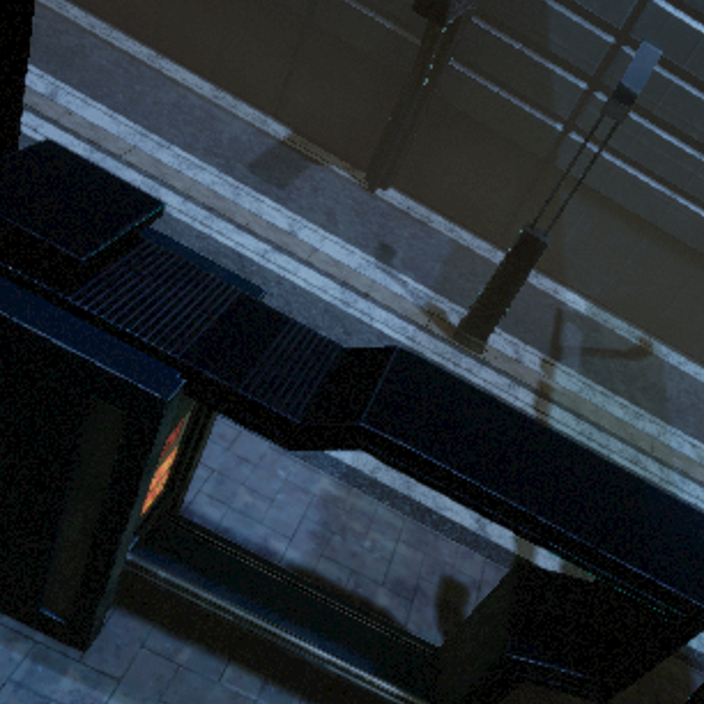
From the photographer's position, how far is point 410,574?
9101mm

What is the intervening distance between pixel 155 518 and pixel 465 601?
4178mm

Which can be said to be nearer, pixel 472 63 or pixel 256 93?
pixel 472 63

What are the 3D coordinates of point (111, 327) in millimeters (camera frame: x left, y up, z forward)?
(1612, 127, 5204)

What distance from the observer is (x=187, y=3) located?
1751 cm

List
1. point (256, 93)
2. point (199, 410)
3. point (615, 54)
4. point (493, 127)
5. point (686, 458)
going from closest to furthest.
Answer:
point (199, 410) → point (686, 458) → point (615, 54) → point (493, 127) → point (256, 93)

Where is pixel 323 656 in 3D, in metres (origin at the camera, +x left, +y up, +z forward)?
(0.25, -2.87, 6.63)

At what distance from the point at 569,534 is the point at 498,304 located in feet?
28.3

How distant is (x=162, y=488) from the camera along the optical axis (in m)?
7.30

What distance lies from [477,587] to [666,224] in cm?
1059

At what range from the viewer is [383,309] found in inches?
541

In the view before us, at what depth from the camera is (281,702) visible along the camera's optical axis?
282 inches

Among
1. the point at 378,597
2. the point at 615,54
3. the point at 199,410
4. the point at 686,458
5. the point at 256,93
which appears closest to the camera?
the point at 199,410

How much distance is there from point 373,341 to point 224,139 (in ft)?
20.5

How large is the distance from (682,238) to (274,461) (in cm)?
1142

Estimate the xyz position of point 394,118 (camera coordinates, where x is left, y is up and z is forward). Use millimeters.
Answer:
(-1013, 4986, 16782)

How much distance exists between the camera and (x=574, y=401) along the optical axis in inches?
548

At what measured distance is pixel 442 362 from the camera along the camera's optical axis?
13143mm

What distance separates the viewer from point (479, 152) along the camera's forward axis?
17.1 metres

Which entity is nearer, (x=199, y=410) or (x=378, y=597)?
(x=199, y=410)

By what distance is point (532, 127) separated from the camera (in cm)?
1626

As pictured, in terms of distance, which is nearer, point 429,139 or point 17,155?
point 17,155

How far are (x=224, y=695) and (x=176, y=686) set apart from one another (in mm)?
476
